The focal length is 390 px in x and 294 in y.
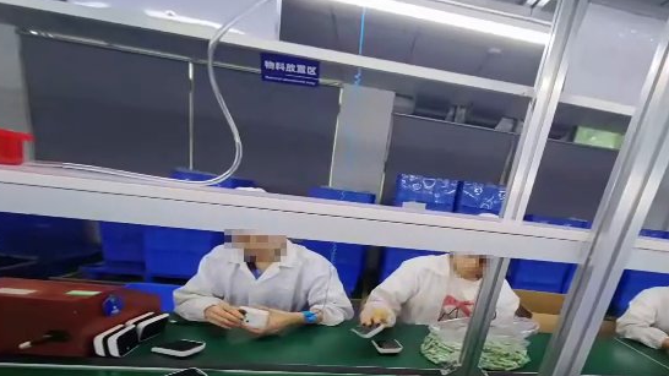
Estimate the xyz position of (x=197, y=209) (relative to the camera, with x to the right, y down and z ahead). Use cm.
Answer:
(-15.3, 3.9, 51.0)

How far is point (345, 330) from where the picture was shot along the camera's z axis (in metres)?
1.10

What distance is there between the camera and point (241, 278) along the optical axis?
125.8cm

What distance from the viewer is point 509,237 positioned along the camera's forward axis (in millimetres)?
474

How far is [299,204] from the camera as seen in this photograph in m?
0.45

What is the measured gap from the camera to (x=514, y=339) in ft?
2.85

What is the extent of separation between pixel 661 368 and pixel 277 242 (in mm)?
1312

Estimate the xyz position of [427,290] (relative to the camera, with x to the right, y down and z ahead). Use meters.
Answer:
(0.284, 0.411, 1.147)

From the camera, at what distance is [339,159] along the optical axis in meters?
4.99

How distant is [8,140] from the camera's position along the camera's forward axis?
29.22 inches

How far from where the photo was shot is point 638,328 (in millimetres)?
1100

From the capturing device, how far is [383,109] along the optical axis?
195.92 inches

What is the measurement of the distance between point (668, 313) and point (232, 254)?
1.69m

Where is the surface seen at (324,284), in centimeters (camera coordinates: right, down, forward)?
(-3.8, 38.9, 120.4)

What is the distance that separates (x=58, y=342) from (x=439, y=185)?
3037 millimetres
